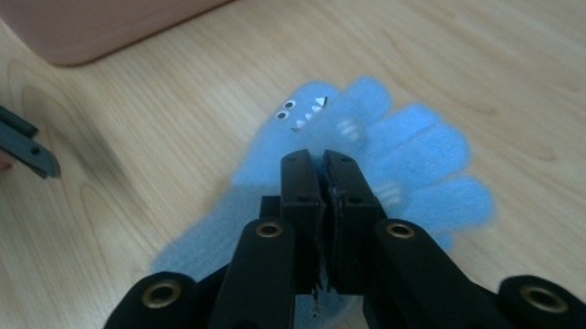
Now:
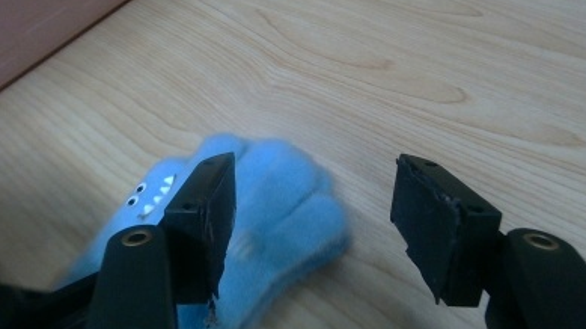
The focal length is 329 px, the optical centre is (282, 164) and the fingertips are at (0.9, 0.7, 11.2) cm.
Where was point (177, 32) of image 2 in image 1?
[310, 29]
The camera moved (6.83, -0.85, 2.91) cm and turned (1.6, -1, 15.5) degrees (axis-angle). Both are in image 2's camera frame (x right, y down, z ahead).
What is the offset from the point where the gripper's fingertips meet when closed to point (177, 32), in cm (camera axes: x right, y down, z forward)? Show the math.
Match in image 1: (310, 29)
Lens distortion: small
Corrected for the turn = (310, 29) rotated by (-1.6, 1, -15.5) degrees = (280, 36)
Parallax in x = 280 − 177 = 103 px
Pixels from centre = 280 − 282 = -2 px
Depth = (focal length × move right − pixels from centre × move ahead) / parallax = (329 × 6.83 − (-2) × 2.91) / 103 = (2247.07 − (-5.82)) / 103 = 2252.89 / 103 = 21.9 cm
Right of the camera = (x − centre x) × depth / focal length = (177 − 282) × 21.9 / 329 = -7.0 cm
Down from the camera = (y − centre y) × depth / focal length = (32 − 164) × 21.9 / 329 = -8.8 cm
From the fingertips = (right, down, depth) − fingertips = (-7.0, -8.8, 21.9) − (0.9, 0.7, 11.2) = (-7.9, -9.5, 10.7) cm
Between the fingers? no
